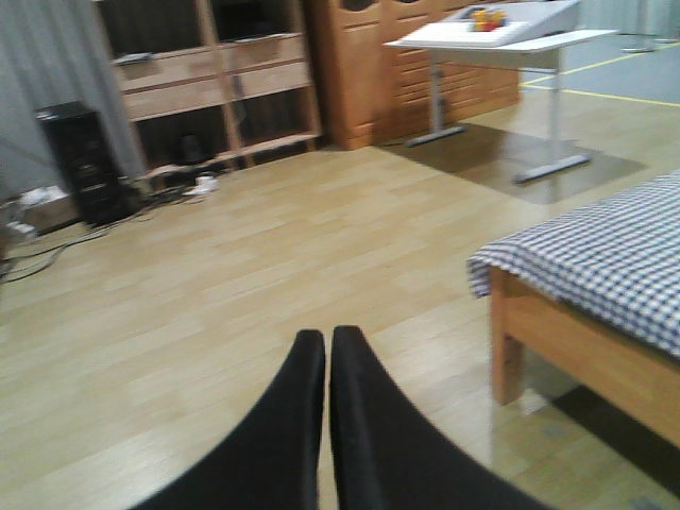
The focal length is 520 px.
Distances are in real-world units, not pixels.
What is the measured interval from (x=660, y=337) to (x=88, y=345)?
151.4cm

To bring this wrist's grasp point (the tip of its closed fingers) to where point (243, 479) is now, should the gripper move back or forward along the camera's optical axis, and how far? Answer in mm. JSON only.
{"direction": "back", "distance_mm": 53}

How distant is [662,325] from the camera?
854 mm

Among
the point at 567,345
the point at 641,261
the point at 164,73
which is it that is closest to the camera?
the point at 641,261

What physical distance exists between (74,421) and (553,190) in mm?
2238

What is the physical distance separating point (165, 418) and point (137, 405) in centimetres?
10.9

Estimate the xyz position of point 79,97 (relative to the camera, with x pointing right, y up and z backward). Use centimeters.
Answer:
(-154.2, 84.5, -330.0)

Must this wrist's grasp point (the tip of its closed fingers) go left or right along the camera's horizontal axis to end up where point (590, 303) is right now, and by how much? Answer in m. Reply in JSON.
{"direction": "right", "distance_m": 0.486}

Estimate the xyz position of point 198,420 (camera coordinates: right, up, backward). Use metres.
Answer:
(-0.306, -0.447, -1.260)

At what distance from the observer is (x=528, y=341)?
1.20 m

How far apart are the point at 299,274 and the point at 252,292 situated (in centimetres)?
17.6

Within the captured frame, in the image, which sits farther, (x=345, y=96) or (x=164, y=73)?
(x=345, y=96)

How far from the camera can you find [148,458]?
1179 mm

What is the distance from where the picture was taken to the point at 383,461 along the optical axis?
70mm

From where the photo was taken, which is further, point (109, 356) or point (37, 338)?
point (37, 338)

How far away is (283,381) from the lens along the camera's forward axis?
96 millimetres

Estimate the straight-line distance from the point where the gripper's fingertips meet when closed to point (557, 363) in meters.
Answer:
1.15

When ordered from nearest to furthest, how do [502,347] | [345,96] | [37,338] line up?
[502,347] < [37,338] < [345,96]

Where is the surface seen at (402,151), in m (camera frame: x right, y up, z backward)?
(0.497, 0.537, -3.467)

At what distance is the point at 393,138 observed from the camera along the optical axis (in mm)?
3756

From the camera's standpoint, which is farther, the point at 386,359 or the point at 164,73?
the point at 164,73

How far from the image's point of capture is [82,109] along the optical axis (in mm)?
2793

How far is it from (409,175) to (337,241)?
87.2 cm

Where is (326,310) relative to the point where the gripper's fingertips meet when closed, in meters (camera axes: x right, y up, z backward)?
(-0.001, -0.247, -1.741)

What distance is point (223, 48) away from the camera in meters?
3.18

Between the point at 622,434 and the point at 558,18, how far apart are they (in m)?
2.15

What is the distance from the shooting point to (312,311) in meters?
1.60
